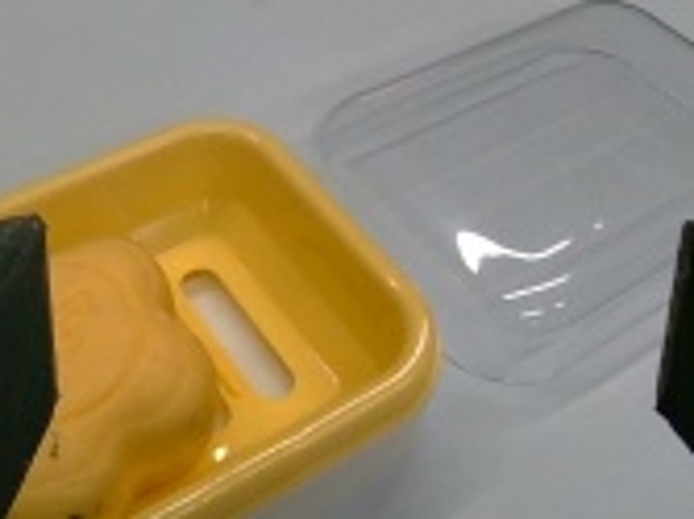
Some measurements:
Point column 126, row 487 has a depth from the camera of 16.3 centimeters.
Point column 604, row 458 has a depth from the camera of 21.7 centimeters.
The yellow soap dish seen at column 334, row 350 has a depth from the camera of 21.2 centimeters.
